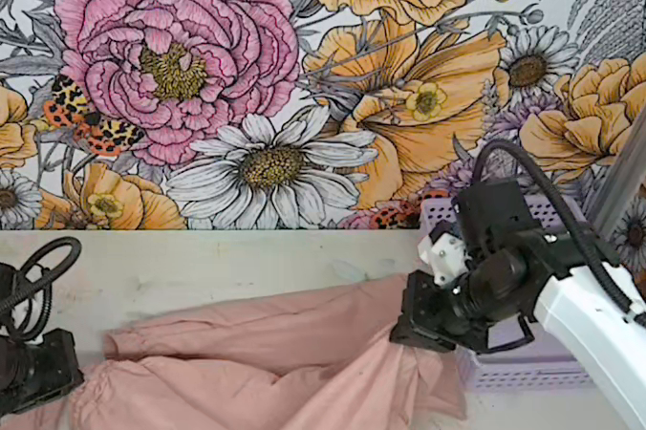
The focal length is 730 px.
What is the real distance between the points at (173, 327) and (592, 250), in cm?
60.6
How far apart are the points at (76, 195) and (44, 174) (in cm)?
6.5
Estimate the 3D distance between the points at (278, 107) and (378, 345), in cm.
42.5
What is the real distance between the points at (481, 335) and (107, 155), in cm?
65.3
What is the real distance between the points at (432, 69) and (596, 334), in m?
0.610
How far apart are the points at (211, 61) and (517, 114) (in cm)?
47.1
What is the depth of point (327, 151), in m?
1.148
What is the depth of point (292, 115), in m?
1.099
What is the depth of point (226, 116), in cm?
109.9
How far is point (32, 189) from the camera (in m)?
1.207
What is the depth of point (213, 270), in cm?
117.0
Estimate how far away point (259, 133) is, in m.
1.122
